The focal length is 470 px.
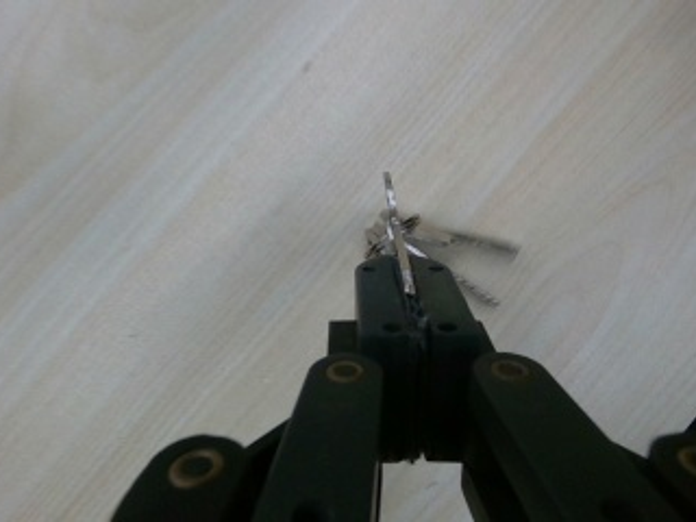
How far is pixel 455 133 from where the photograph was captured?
170mm

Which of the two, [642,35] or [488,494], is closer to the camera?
[488,494]

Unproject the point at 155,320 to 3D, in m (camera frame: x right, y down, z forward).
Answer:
(-0.068, 0.021, 0.167)

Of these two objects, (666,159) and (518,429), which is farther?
(666,159)

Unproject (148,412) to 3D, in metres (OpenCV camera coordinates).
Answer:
(-0.070, 0.053, 0.166)

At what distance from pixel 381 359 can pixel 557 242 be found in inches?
4.54

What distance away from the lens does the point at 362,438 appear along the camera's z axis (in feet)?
0.191

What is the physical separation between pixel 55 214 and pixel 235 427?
0.323ft

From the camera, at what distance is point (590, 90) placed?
0.171 meters

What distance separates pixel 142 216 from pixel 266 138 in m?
0.052

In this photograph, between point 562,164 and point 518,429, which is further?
point 562,164

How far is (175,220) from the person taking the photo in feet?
0.550

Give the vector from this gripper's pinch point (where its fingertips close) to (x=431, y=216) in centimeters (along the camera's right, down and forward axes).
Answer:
(1.7, -2.3, 5.7)

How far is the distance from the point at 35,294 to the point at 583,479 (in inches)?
7.05

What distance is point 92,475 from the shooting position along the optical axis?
0.166 meters

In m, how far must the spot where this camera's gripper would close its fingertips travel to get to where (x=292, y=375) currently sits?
0.072

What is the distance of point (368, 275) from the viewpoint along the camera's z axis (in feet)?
0.377

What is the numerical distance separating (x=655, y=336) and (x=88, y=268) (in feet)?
0.674

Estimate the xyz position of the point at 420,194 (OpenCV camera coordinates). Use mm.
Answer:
(26, -24, 169)

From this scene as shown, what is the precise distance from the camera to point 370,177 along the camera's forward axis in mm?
169

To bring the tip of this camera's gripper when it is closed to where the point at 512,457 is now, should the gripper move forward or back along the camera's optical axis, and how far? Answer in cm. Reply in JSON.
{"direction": "back", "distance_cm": 5.5}

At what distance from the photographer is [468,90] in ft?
0.559

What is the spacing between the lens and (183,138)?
168 mm

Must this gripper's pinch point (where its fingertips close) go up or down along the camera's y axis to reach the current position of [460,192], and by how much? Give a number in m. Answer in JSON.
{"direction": "up", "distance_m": 0.031}

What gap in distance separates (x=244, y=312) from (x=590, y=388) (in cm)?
12.7
